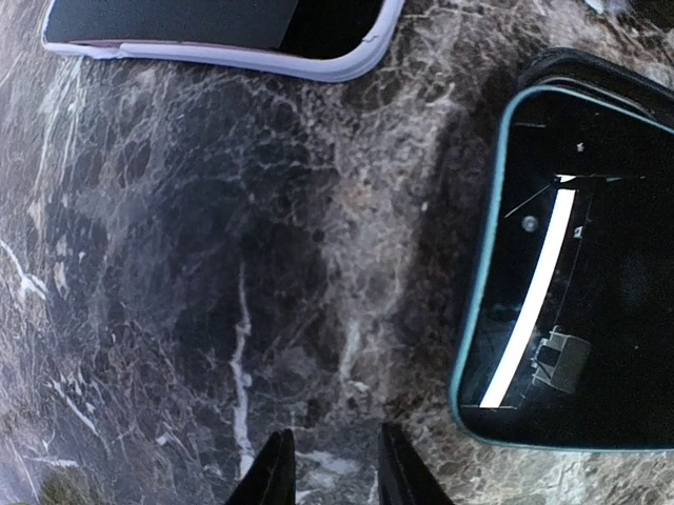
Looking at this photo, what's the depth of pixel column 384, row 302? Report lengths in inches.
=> 3.5 inches
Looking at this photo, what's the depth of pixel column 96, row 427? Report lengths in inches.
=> 5.5 inches
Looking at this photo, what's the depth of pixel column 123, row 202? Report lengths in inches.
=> 4.4 inches
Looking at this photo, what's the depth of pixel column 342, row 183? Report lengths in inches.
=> 3.5 inches
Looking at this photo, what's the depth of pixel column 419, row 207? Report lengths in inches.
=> 3.3 inches
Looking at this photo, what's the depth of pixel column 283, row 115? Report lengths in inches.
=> 3.6 inches
